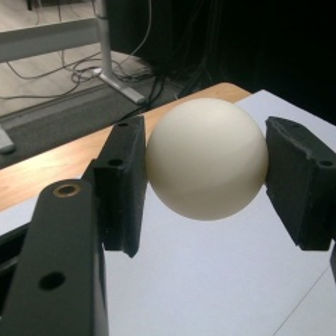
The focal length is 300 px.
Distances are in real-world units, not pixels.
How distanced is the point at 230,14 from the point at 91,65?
48.71 inches

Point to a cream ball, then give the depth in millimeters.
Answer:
[206,159], 97 millimeters

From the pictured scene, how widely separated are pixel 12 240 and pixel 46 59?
261.7cm

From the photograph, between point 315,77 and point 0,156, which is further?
point 0,156

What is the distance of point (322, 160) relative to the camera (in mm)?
79

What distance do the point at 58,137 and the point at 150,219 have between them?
55.44 inches

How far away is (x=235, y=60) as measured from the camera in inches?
62.69

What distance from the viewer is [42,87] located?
206.3cm

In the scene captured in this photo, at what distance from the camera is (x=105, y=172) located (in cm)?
8.1

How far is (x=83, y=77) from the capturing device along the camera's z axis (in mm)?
2191

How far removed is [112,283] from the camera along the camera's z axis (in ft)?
1.018

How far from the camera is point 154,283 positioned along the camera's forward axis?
0.311 m

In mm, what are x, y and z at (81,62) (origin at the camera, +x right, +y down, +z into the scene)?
(-654, -808, 2357)

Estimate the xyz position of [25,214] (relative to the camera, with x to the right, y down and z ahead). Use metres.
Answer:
(-0.170, 0.056, 0.374)

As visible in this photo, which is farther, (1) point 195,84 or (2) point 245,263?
(1) point 195,84

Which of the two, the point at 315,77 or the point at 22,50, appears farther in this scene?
the point at 22,50

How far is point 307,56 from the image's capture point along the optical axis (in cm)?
125.4

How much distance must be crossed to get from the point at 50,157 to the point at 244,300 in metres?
0.353
